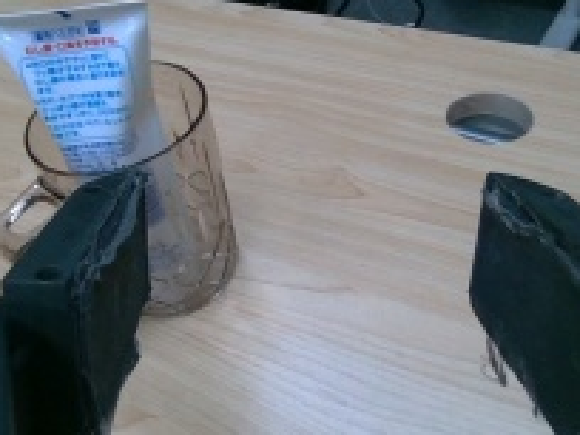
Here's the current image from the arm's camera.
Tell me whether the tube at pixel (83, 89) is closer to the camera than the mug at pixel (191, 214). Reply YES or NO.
YES
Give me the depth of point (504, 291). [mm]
92
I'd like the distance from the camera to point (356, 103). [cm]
40
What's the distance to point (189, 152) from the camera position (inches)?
9
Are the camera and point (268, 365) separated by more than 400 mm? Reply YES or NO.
NO
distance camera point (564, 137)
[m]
0.36
